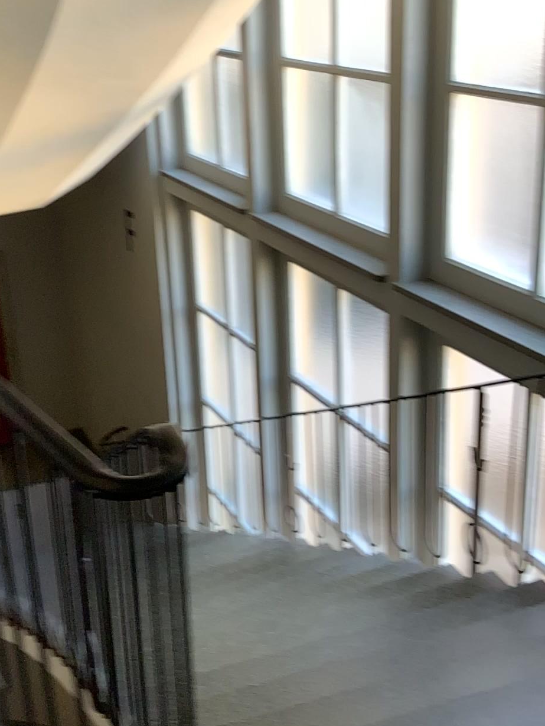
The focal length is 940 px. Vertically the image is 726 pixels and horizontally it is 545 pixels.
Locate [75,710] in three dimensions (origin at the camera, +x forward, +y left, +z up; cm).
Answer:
(158, 32, -56)

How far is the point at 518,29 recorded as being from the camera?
385cm

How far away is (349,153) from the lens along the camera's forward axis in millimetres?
4678

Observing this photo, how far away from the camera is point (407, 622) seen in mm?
3403

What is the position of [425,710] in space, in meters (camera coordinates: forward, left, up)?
(2.42, -0.37, -0.85)

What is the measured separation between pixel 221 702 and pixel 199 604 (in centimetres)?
135

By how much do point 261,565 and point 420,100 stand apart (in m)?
2.40

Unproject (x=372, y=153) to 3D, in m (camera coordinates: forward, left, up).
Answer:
(4.56, -0.49, 1.02)

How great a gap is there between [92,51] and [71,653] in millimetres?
3449

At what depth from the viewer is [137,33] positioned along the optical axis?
15.0 ft

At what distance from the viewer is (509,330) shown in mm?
4133

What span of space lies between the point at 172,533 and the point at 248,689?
1.62 meters

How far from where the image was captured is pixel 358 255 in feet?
16.0

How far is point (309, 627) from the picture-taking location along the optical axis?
359 cm

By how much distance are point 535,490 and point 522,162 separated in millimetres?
1388

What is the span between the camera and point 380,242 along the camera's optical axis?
186 inches

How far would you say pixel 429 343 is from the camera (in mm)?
4867
